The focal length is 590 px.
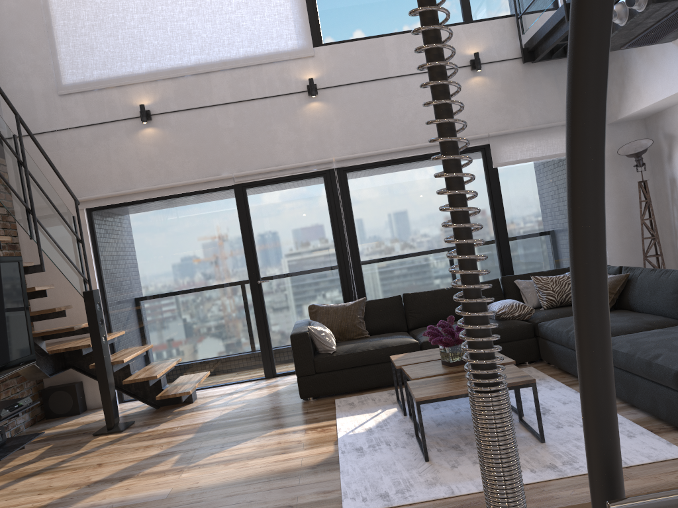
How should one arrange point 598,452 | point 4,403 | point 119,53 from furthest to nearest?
point 119,53 > point 4,403 > point 598,452

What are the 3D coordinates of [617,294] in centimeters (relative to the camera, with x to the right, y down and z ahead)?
(223, 25, 471)

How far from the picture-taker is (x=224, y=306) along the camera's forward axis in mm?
6115

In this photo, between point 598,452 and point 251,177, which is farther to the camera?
point 251,177

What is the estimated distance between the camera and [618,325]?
4092mm

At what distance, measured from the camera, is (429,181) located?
243 inches

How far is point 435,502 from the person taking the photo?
2.66 metres

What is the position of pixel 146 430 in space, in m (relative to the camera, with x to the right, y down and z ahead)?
(-1.57, 1.37, 4.78)

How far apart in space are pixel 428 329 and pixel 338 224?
2503mm

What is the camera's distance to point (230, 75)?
19.7 ft

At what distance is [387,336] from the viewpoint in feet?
17.3

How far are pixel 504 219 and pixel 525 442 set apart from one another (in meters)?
3.38

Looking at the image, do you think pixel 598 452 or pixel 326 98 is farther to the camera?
pixel 326 98

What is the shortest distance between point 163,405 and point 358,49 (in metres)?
4.05

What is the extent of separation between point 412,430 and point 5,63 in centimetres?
542

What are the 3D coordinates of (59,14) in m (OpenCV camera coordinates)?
(-2.83, -2.52, 5.95)

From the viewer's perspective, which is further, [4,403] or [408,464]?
[4,403]

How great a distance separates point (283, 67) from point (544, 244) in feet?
10.8

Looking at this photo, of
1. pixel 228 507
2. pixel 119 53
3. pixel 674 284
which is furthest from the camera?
pixel 119 53

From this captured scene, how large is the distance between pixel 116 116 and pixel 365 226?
9.11 ft

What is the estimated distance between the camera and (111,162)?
19.7 ft

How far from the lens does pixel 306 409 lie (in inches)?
183

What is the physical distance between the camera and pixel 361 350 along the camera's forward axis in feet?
16.0
